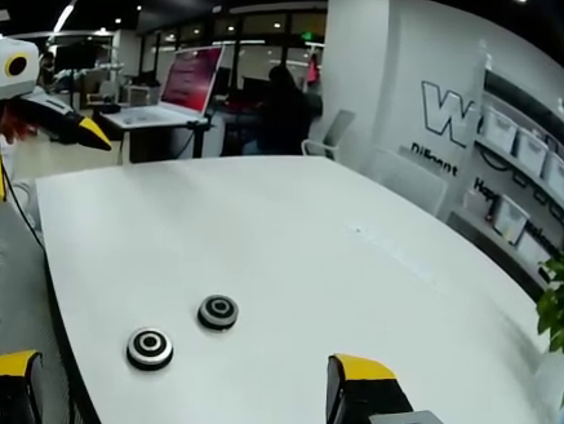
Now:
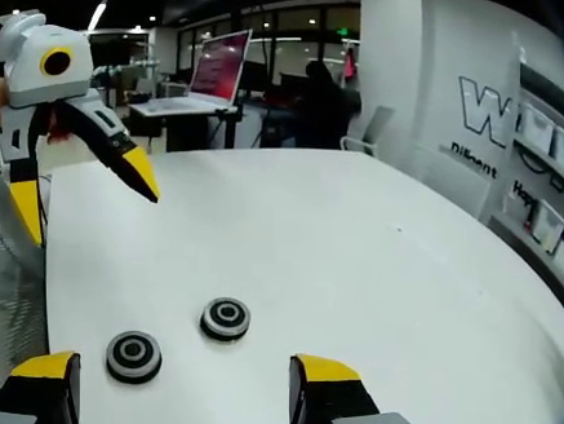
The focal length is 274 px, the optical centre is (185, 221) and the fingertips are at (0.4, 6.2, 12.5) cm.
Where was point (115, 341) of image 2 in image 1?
[135, 335]
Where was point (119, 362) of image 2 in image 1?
[139, 352]
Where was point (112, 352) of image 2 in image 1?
[133, 344]
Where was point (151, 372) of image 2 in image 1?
[165, 360]
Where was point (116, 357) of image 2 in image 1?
[137, 348]
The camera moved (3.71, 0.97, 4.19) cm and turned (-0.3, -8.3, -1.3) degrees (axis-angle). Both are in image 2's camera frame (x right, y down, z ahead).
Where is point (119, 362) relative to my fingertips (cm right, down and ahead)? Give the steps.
In image 1: (139, 352)
Lens distortion: large, but it mostly cancels out here
Corrected for the turn = (139, 352) rotated by (0.3, 8.3, 1.3) degrees = (176, 348)
Shift in x = 176 − 119 = 57 px
Pixels from centre = 176 − 185 = -9 px
Depth = (focal length × move right − pixels from centre × move ahead) / shift = (274 × 3.71 − (-9) × 4.19) / 57 = (1016.54 − (-37.71)) / 57 = 1054.25 / 57 = 18.5 cm
Right of the camera ≈ -5.0 cm
Down from the camera ≈ 10.7 cm
From the fingertips = (right, down, depth) − fingertips = (-5.0, 10.7, 18.5) − (0.4, 6.2, 12.5) = (-5.4, 4.5, 6.0) cm
Would closing now pinch that exact spot? no
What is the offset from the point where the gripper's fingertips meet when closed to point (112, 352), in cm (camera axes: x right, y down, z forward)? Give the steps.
In image 1: (133, 344)
Lens distortion: large, but it mostly cancels out here
Corrected for the turn = (133, 344) rotated by (0.3, 8.3, 1.3) degrees = (171, 339)
Shift in x = 171 − 112 = 59 px
Pixels from centre = 171 − 185 = -14 px
Depth = (focal length × move right − pixels from centre × move ahead) / shift = (274 × 3.71 − (-14) × 4.19) / 59 = (1016.54 − (-58.66)) / 59 = 1075.2 / 59 = 18.2 cm
Right of the camera ≈ -5.4 cm
Down from the camera ≈ 9.6 cm
From the fingertips = (right, down, depth) − fingertips = (-5.4, 9.6, 18.2) − (0.4, 6.2, 12.5) = (-5.8, 3.4, 5.7) cm
Would closing now pinch that exact spot? no
